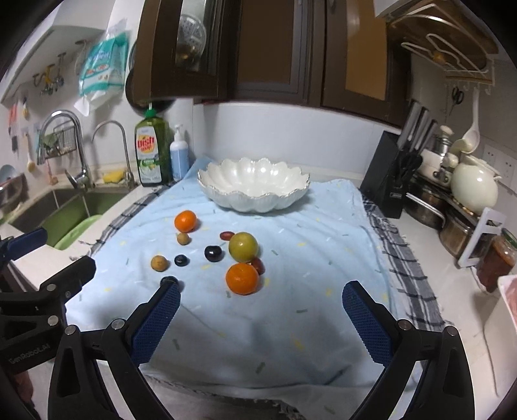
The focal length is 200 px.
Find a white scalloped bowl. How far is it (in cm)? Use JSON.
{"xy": [254, 184], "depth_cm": 57.7}
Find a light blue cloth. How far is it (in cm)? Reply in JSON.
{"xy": [307, 252], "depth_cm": 34.0}
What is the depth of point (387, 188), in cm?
44.8
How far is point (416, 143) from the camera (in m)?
0.35
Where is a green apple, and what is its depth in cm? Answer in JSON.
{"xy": [243, 247], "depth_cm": 30.1}
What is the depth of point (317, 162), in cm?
61.0
